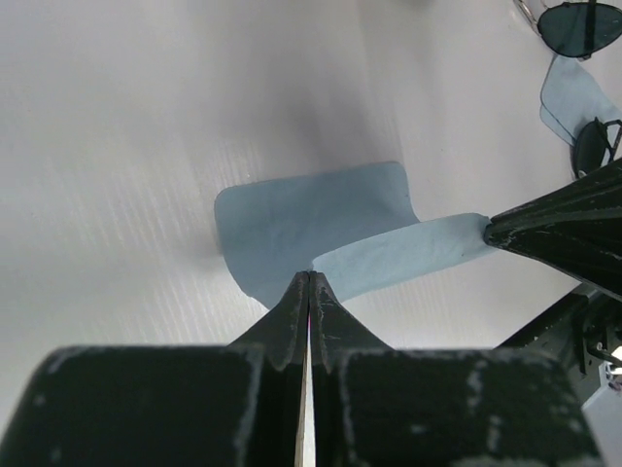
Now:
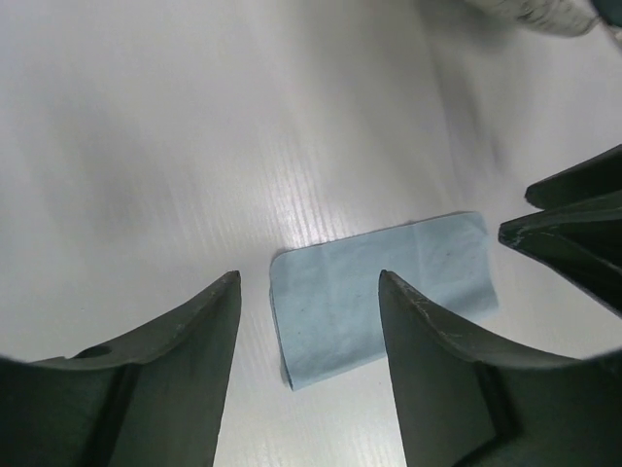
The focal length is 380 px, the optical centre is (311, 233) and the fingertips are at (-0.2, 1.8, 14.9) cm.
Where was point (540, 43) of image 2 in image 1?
[461, 4]
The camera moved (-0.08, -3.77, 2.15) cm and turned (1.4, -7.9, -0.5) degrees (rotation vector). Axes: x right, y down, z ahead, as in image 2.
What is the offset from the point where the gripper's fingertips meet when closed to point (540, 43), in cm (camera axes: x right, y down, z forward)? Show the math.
Match in image 1: (461, 4)
Lens distortion: small
With the camera's turn undone = (461, 4) rotated by (-1.4, 7.9, 0.5) degrees = (525, 3)
Disparity in y = 3 − 43 = -40 px
Pixels from centre = 3 − 233 = -230 px
Depth = (focal length × move down − pixels from centre × move ahead) / disparity = (380 × (-3.77) − (-230) × 2.15) / (-40) = (-1432.6 − (-494.5)) / (-40) = -938.1 / (-40) = 23.5 cm
Right of the camera ≈ 14.4 cm
Down from the camera ≈ -11.9 cm
From the fingertips = (right, down, depth) − fingertips = (14.4, -11.9, 23.5) − (-0.2, 1.8, 14.9) = (14.6, -13.7, 8.6) cm
Between the fingers? no
